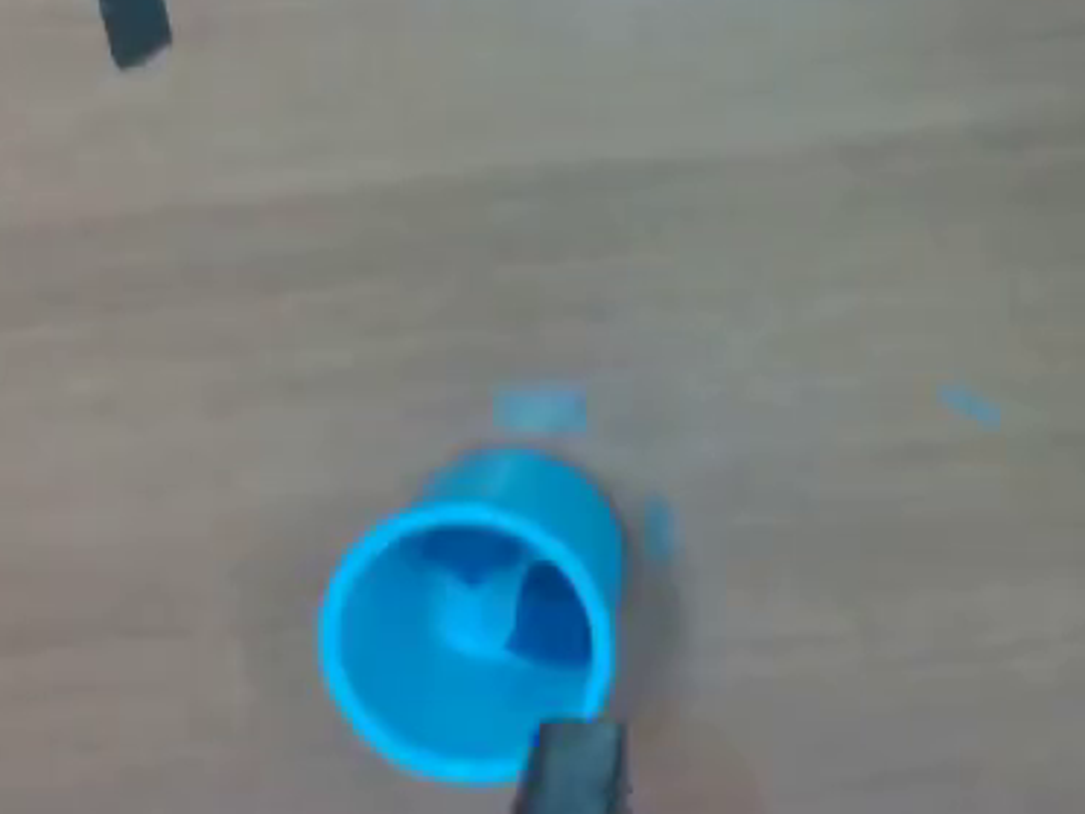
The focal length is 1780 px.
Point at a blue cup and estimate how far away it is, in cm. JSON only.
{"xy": [471, 614], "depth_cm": 66.8}
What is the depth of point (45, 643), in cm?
69.4
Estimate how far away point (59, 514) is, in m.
0.681
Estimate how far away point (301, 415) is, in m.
0.664
